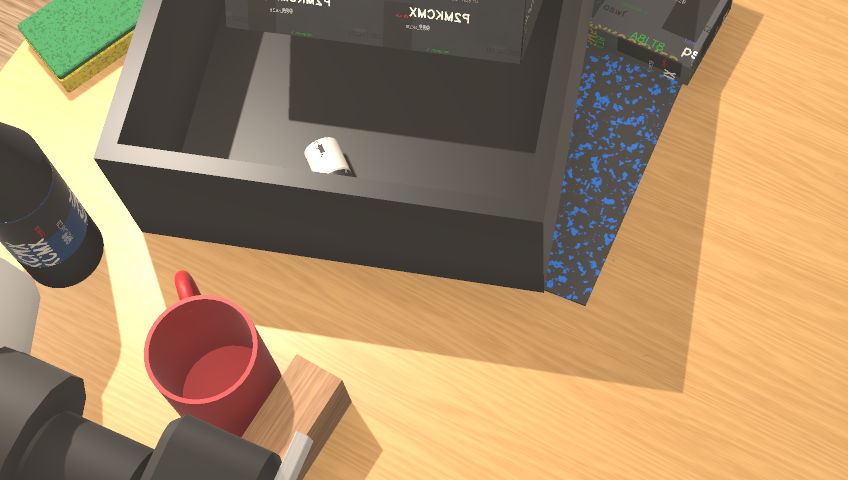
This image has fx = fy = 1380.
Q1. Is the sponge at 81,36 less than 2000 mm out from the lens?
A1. Yes.

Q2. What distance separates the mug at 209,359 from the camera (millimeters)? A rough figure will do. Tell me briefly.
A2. Depth: 970 mm.

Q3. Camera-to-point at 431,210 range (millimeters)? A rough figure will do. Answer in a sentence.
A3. It's about 881 mm away.

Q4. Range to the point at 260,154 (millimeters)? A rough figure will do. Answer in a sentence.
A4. That's 1034 mm.

